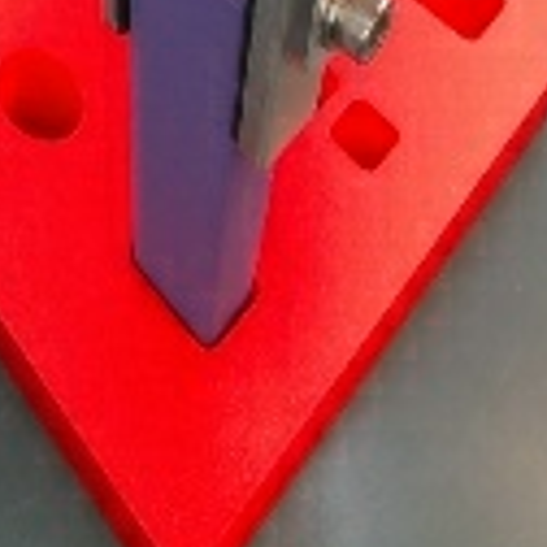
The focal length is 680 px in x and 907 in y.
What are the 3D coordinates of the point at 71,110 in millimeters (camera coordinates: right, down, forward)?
(-74, -45, 239)

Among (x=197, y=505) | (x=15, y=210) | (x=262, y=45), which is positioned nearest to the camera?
(x=262, y=45)

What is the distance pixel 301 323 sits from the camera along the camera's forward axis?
0.20 meters

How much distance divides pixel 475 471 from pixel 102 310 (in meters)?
0.13

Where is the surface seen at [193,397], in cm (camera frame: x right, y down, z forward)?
(-2.2, 2.5, 18.8)

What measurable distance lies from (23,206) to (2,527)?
0.256 feet

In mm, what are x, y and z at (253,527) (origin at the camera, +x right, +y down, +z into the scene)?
(-7, 57, 213)

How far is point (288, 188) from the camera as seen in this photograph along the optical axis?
0.22 m

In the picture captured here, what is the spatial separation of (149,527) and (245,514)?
27 millimetres

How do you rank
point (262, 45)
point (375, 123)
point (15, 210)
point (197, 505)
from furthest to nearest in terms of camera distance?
1. point (375, 123)
2. point (15, 210)
3. point (197, 505)
4. point (262, 45)

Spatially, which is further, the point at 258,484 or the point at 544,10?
the point at 544,10

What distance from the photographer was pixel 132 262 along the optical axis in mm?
201

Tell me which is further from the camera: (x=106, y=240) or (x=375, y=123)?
(x=375, y=123)

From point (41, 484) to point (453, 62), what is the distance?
0.18 m

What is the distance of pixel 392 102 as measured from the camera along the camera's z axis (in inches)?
9.38

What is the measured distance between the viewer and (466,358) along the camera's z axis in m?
0.26

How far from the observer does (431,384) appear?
0.26m

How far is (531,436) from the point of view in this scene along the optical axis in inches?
9.96

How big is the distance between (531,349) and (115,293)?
0.16 metres

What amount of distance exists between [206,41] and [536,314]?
7.31 inches

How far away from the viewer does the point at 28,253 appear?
0.648 ft

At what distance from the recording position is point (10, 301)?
191mm

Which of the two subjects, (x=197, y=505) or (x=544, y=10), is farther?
(x=544, y=10)
